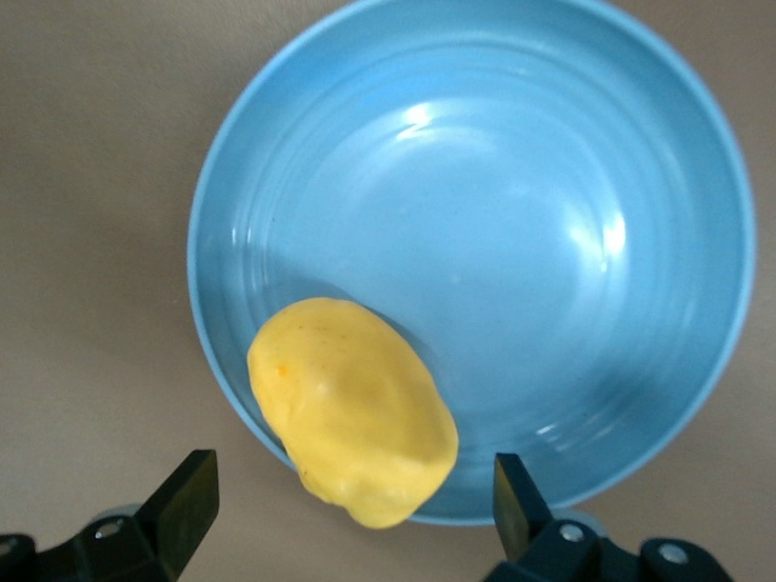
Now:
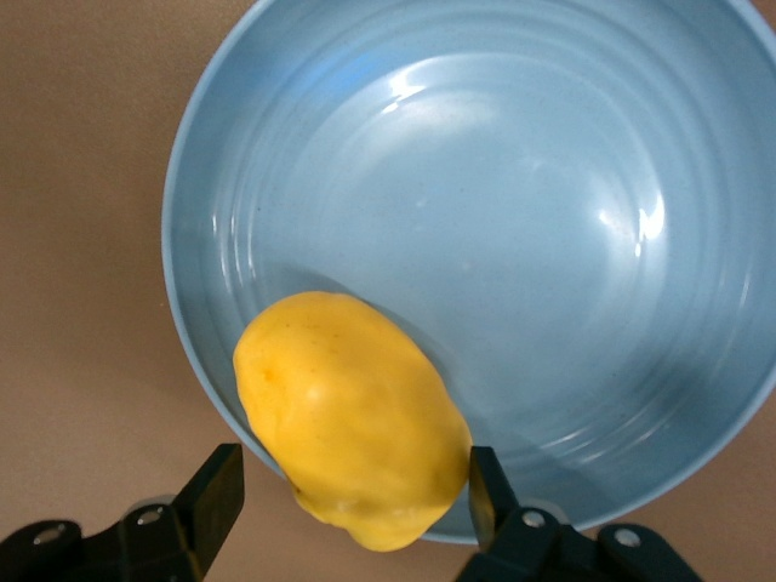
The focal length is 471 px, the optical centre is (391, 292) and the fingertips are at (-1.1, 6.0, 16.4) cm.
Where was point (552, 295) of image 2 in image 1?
[529, 307]
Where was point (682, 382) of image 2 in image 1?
[635, 387]
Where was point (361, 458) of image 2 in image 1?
[363, 444]
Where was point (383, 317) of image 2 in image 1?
[382, 321]
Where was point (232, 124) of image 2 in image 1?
[256, 144]
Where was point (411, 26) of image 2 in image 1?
[419, 69]
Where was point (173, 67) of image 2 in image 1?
[201, 87]
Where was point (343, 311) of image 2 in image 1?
[349, 315]
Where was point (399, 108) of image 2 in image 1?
[404, 138]
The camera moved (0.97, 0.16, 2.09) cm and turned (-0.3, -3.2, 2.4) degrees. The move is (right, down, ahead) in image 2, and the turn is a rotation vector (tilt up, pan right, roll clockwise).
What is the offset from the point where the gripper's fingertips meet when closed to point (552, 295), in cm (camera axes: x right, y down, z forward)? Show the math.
In image 1: (529, 307)
Lens distortion: small
Without the rotation = (529, 307) rotated by (0.3, 3.2, -2.4) degrees = (559, 298)
Disparity in x = 559 - 552 = 7 px, too small to triangulate
Estimated depth ~ 16.5 cm
Right of the camera = (x - centre x) * depth / focal length = (552 - 391) * 16.5 / 471 = 5.6 cm
Down from the camera = (y - centre y) * depth / focal length = (295 - 292) * 16.5 / 471 = 0.1 cm
From the fingertips = (right, down, depth) - fingertips = (5.6, 0.1, 16.5) - (-1.1, 6.0, 16.4) = (6.7, -5.9, 0.1) cm
Between the fingers? no
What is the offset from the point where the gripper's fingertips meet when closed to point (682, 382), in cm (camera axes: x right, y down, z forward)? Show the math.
In image 1: (635, 387)
Lens distortion: small
Without the rotation = (635, 387) rotated by (0.3, 3.2, -2.4) degrees = (673, 376)
Disparity in x = 673 - 682 = -9 px, too small to triangulate
Estimated depth ~ 15.8 cm
Right of the camera = (x - centre x) * depth / focal length = (682 - 391) * 15.8 / 471 = 9.8 cm
Down from the camera = (y - centre y) * depth / focal length = (382 - 292) * 15.8 / 471 = 3.0 cm
From the fingertips = (right, down, depth) - fingertips = (9.8, 3.0, 15.8) - (-1.1, 6.0, 16.4) = (10.9, -3.0, -0.6) cm
Between the fingers? no
